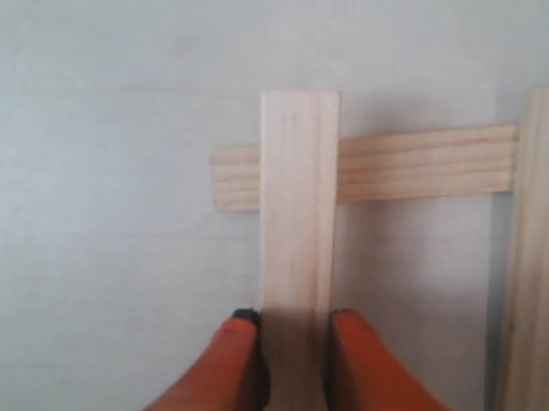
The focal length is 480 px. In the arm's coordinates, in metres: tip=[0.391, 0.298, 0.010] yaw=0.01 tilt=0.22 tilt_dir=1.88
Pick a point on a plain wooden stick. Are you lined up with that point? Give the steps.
Plain wooden stick: at (298, 198)
Where the gripper would land: (297, 345)
Error right in the picture ~ 0.000 m
Error up in the picture ~ 0.038 m
Picture right, in the arm's axes = (cos(yaw), sin(yaw)) = (cos(0.01), sin(0.01)) = (1.000, 0.010)
Picture up, in the arm's axes = (-sin(yaw), cos(yaw)) = (-0.010, 1.000)
Move = error right * picture right + error up * picture up = 0.000 * (1.000, 0.010) + 0.038 * (-0.010, 1.000) = (0.000, 0.038) m
Goal = tip + move = (0.391, 0.298) + (0.000, 0.038) = (0.391, 0.336) m
Length of the move = sqrt(0.000**2 + 0.038**2) = 0.038 m
Lined up (within 0.02 m)? 0.038 >= 0.02, so no
